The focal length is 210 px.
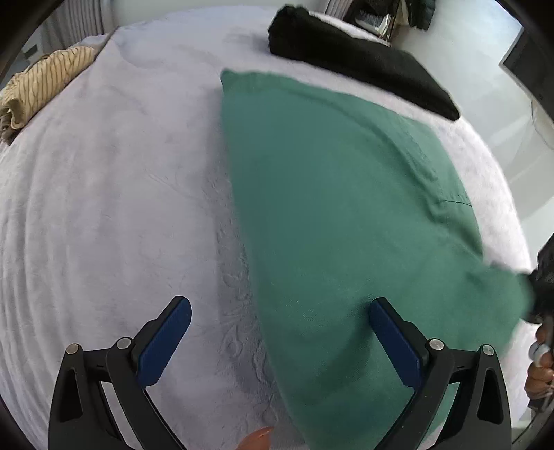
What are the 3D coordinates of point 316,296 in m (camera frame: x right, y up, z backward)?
(0.021, -0.033, -0.111)

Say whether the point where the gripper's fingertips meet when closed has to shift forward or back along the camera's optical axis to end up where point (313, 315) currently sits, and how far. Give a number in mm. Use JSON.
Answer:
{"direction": "back", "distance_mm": 24}

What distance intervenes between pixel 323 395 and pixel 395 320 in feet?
0.20

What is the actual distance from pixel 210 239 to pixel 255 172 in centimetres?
5.4

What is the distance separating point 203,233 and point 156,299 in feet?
0.18

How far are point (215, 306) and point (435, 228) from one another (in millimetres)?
184

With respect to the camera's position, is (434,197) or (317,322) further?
(434,197)

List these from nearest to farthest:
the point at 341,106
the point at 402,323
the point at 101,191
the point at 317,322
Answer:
1. the point at 402,323
2. the point at 317,322
3. the point at 101,191
4. the point at 341,106

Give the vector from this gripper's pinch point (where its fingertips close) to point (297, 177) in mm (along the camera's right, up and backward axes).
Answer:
(13, 72, -3)

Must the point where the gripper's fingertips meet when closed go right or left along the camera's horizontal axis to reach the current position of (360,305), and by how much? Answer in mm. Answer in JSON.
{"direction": "right", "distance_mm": 47}

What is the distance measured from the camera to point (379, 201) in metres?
0.14

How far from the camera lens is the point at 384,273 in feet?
0.40

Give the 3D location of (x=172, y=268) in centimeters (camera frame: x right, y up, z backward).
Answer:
(-6.9, -2.1, -12.5)

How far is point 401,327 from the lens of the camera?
7.9 cm

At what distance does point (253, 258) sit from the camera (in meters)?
0.12

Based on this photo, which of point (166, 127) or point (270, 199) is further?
point (166, 127)

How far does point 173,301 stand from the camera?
9.6 cm

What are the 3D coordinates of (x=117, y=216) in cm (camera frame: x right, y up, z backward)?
(-12.3, 1.5, -12.8)

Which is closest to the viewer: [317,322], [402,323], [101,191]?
[402,323]

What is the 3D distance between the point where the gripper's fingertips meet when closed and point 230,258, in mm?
38

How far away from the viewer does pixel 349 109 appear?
0.17 metres

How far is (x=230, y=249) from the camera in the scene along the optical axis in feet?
0.46

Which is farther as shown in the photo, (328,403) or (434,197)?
(434,197)

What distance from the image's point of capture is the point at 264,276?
0.12m

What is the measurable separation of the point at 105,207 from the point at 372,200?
0.21 meters

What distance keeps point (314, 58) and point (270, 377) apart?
462mm

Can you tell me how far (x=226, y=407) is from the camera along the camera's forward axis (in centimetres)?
9.5
